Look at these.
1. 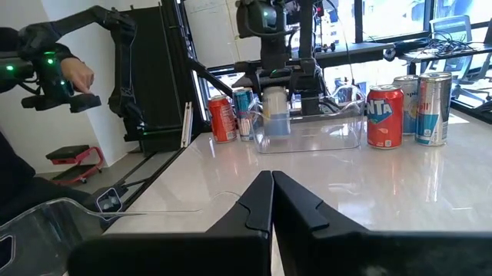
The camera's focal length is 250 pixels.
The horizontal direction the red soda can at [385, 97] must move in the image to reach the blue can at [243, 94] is left.
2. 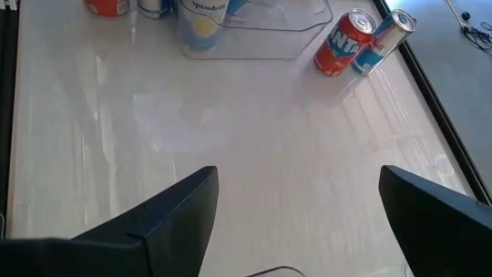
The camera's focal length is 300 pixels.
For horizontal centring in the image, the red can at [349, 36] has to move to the left.
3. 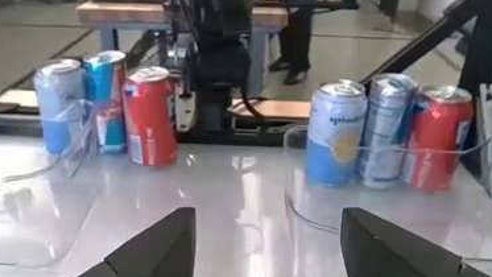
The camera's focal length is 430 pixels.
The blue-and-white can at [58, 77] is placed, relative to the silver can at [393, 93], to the left in this shot.
